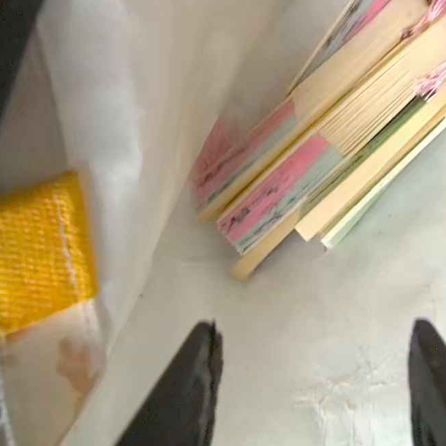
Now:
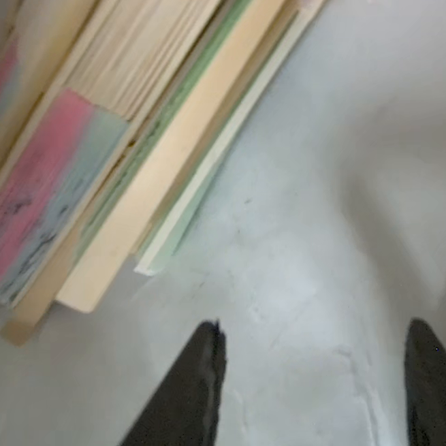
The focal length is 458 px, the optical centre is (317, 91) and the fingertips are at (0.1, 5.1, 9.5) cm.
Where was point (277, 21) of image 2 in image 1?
[434, 118]
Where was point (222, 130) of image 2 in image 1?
[382, 171]
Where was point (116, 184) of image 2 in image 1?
[324, 193]
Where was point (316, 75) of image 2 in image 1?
[444, 152]
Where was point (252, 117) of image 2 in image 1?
[406, 168]
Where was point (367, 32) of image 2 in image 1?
out of view
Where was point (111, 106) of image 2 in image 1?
[337, 146]
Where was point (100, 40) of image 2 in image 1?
[345, 110]
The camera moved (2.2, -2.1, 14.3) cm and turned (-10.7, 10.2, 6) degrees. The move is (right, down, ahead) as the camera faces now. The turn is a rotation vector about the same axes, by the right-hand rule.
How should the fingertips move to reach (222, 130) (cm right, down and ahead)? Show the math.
Match in image 1: (382, 171)
Lens distortion: small
With the camera's turn undone = (382, 171) rotated by (10.7, -10.2, -6) degrees = (303, 81)
Shift in x = 303 − 222 = 81 px
Pixels from centre = 303 − 317 = -14 px
Depth = (focal length × move right − pixels from centre × move ahead) / shift = (458 × 2.2 − (-14) × 14.3) / 81 = (1007.6 − (-200.2)) / 81 = 1207.8 / 81 = 14.9 cm
Right of the camera = (x − centre x) × depth / focal length = (222 − 317) × 14.9 / 458 = -3.1 cm
Down from the camera = (y − centre y) × depth / focal length = (130 − 91) × 14.9 / 458 = 1.3 cm
Offset = (right, down, depth) − fingertips = (-3.1, 1.3, 14.9) − (0.1, 5.1, 9.5) = (-3.2, -3.8, 5.4) cm
Between the fingers? no
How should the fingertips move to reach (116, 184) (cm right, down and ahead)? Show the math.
Match in image 1: (324, 193)
Lens distortion: small
With the camera's turn undone = (324, 193) rotated by (10.7, -10.2, -6) degrees = (249, 109)
Shift in x = 249 − 116 = 133 px
Pixels from centre = 249 − 317 = -68 px
Depth = (focal length × move right − pixels from centre × move ahead) / shift = (458 × 2.2 − (-68) × 14.3) / 133 = (1007.6 − (-972.4)) / 133 = 1980 / 133 = 14.9 cm
Right of the camera ≈ -6.5 cm
Down from the camera ≈ 2.8 cm
Offset = (right, down, depth) − fingertips = (-6.5, 2.8, 14.9) − (0.1, 5.1, 9.5) = (-6.6, -2.3, 5.4) cm
Between the fingers? no
